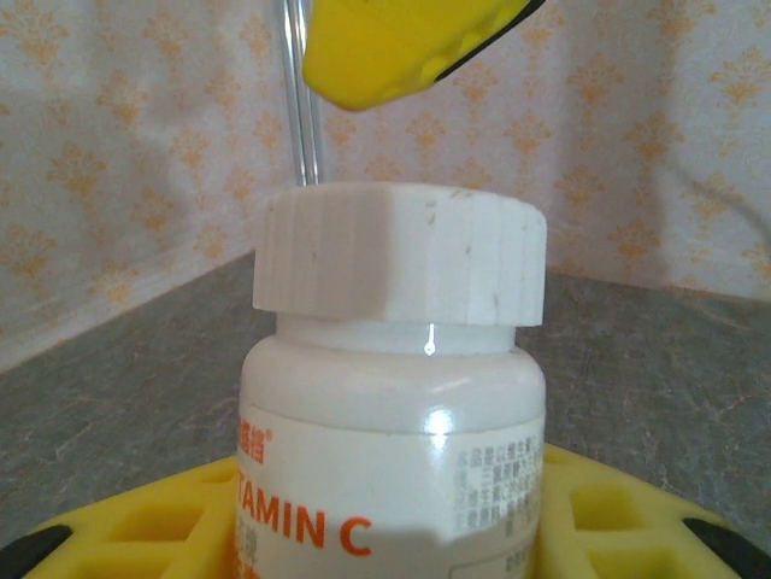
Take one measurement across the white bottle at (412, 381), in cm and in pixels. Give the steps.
Actual size: about 3.9 cm
Edges: (242, 380), (543, 382)
Size in pixels = sqrt((543 - 242)^2 + (382 - 380)^2) = 301 px
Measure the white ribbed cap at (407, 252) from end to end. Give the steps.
Actual size: about 3.8 cm
Edges: (257, 245), (543, 260)
Size in pixels = sqrt((543 - 257)^2 + (260 - 245)^2) = 286 px
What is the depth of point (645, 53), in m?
0.510
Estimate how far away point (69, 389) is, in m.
0.412
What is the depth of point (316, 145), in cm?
74.8
